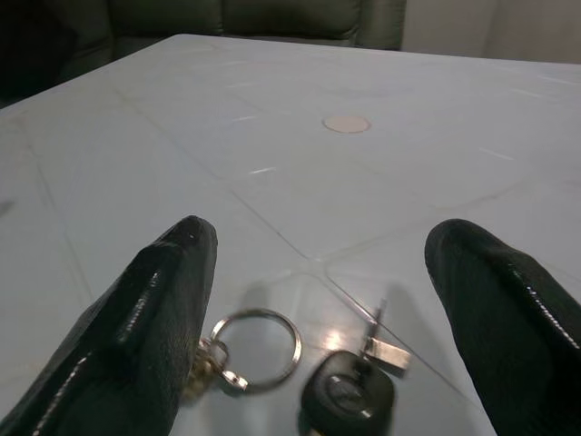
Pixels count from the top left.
Does pixel (374, 167) lie farther from the camera than pixel (422, 358)? Reply YES or NO. Answer: YES
Distance, pixel (522, 208) to pixel (459, 190)? Use cm. Roughly is fine. Leave out the unit. Answer: 4
What's the range from the camera to pixel (300, 146)? Use cm. Roughly is fine. Leave out the unit. Answer: 35
Estimate the distance between the camera and pixel (459, 190). Use cm. Roughly is fine. Leave out the unit. Answer: 29
Give me the direct distance from pixel (422, 358) to pixel (260, 266). Use cm. Roughly is fine. Leave out the unit. Answer: 10
Where along the depth axis is pixel (522, 208), counting from the camera? Use cm. Roughly is fine. Leave out the unit. Answer: 27
